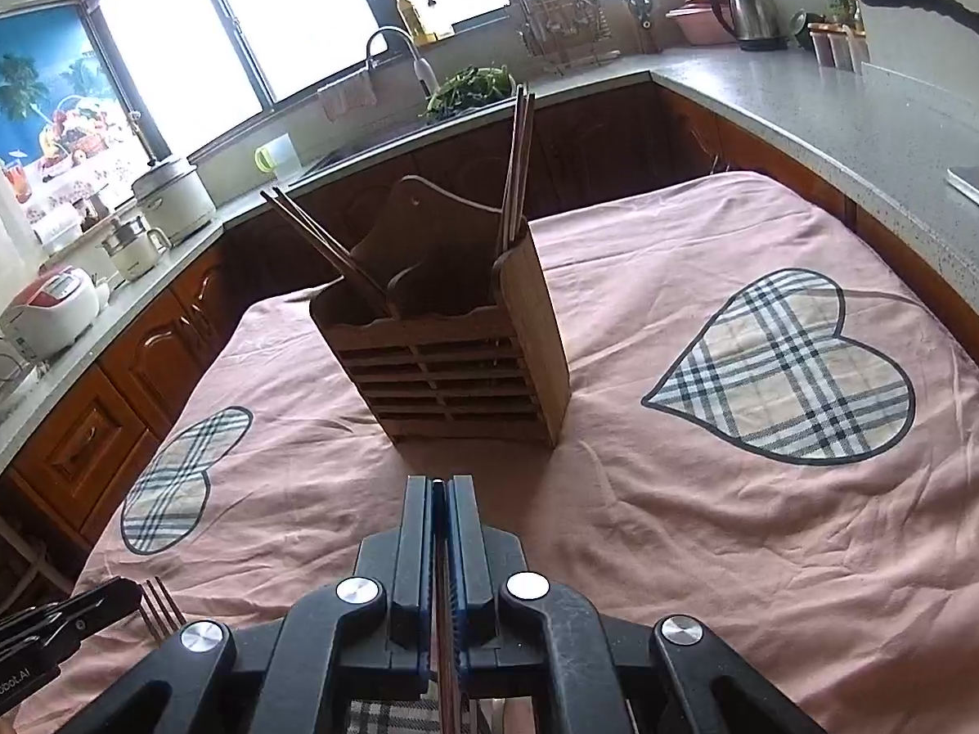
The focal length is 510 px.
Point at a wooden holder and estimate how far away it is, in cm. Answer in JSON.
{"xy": [469, 357], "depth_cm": 31.3}
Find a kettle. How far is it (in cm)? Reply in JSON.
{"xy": [751, 6], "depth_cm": 89.6}
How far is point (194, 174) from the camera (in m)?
1.668
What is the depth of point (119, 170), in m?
1.931
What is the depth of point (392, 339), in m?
0.331
